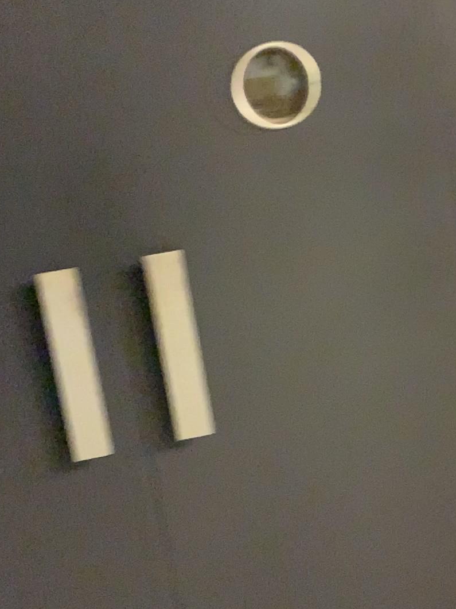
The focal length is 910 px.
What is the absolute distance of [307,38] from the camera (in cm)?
205

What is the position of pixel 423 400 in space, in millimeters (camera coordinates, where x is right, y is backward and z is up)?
(486, -2256, -239)

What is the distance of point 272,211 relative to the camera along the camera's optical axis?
213cm

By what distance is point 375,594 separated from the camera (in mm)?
2359

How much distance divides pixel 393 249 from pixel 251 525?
768 millimetres

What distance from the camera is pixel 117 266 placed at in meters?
2.13

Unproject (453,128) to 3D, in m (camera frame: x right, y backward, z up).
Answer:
(0.53, -2.12, 0.41)

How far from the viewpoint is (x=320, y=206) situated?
2.14 meters

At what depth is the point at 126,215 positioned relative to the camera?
6.91ft

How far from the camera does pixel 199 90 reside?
2058 millimetres

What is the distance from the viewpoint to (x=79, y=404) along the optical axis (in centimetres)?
217

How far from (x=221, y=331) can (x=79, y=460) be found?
46 centimetres

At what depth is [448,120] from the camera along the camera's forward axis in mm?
2112

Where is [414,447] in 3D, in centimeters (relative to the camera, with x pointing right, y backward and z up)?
(47, -228, -36)
